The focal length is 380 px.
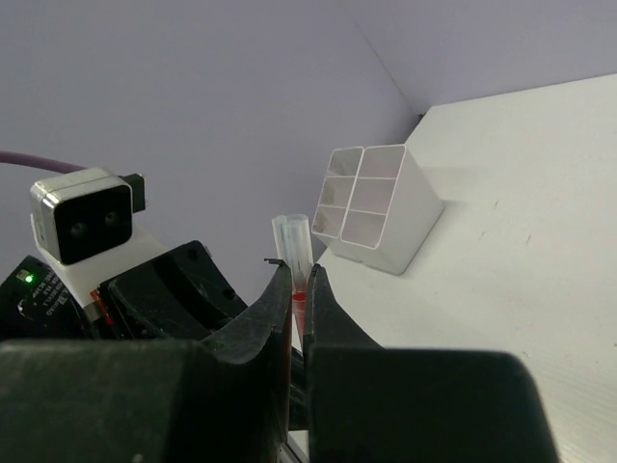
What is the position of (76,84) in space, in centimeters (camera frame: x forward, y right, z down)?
(54.6, -35.1, -21.1)

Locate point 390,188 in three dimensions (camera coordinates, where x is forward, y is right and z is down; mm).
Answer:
(573, 112, -61)

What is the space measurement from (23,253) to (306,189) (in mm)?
478

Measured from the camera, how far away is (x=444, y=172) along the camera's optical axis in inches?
26.48

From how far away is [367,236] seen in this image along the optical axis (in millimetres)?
586

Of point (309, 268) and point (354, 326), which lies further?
point (309, 268)

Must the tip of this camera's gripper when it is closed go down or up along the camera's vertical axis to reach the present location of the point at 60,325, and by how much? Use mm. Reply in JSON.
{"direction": "down", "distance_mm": 41}

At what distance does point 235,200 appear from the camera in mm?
698

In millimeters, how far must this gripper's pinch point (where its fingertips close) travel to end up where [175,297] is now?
92

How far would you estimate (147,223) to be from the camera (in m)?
0.62

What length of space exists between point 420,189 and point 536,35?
30.3 cm

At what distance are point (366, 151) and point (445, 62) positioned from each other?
0.28 metres

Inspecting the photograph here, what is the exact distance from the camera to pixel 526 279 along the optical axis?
44.1 cm

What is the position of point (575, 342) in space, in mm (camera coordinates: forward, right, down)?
(365, 252, 112)

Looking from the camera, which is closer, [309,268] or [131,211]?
[309,268]

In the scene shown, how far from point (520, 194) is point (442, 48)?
344 mm

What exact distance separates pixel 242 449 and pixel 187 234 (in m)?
0.64

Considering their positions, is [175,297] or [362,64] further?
[362,64]

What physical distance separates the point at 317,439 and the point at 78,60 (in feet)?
2.21

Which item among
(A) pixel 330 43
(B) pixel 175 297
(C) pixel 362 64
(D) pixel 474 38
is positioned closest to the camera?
(B) pixel 175 297

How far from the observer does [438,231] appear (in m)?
0.59

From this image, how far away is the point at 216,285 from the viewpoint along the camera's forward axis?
214mm

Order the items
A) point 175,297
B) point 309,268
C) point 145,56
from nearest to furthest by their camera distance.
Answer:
1. point 309,268
2. point 175,297
3. point 145,56

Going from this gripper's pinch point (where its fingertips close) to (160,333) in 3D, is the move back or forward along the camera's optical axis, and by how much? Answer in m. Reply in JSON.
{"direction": "forward", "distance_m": 0.032}

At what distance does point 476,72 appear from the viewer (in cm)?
70.7

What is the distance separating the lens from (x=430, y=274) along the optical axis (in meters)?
0.54

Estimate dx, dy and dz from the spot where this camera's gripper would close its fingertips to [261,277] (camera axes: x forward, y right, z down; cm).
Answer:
(59.4, -10.2, 7.6)
